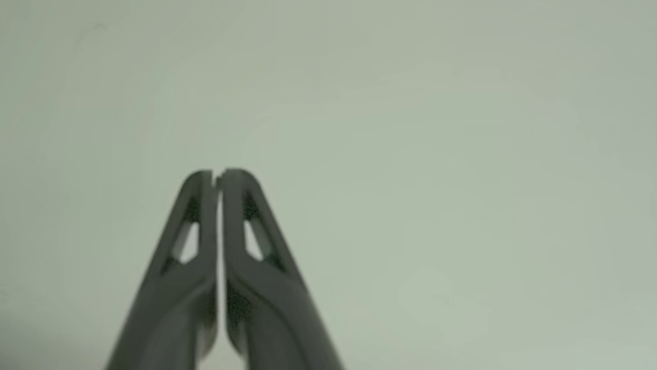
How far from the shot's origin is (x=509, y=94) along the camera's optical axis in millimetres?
681

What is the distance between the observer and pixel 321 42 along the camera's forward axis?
0.61m

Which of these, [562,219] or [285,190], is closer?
[285,190]

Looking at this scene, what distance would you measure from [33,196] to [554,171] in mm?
635

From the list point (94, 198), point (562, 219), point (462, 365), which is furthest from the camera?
point (462, 365)

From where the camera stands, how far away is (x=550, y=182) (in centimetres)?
75.6

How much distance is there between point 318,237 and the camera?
0.75m

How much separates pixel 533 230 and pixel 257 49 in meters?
0.43

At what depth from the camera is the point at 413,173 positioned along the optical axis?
0.72m

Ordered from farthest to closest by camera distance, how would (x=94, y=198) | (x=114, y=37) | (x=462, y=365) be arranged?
(x=462, y=365), (x=94, y=198), (x=114, y=37)

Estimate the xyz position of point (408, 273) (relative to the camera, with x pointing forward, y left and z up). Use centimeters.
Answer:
(80.5, -10.2, -11.6)

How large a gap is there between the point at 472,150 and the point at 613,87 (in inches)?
6.42

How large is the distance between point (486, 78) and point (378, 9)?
150 millimetres

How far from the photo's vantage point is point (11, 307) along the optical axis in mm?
736

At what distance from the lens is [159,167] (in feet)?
2.15

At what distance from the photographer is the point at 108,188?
65.7cm

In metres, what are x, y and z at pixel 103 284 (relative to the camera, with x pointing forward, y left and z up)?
(0.737, 0.303, -0.138)

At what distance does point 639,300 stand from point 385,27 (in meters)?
0.56

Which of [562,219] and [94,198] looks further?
[562,219]

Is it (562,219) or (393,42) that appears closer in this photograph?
(393,42)

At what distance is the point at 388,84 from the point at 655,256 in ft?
1.50

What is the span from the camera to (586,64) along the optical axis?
2.216ft

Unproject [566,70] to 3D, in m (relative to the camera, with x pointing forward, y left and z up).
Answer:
(0.676, -0.255, 0.127)
